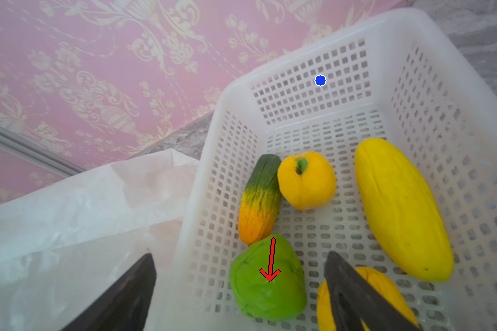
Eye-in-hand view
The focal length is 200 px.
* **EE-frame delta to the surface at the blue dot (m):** 0.124 to the right, 0.044 up, 0.239 forward
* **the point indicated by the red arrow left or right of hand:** right
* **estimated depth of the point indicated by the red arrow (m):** 0.180
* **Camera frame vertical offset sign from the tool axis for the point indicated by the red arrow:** down
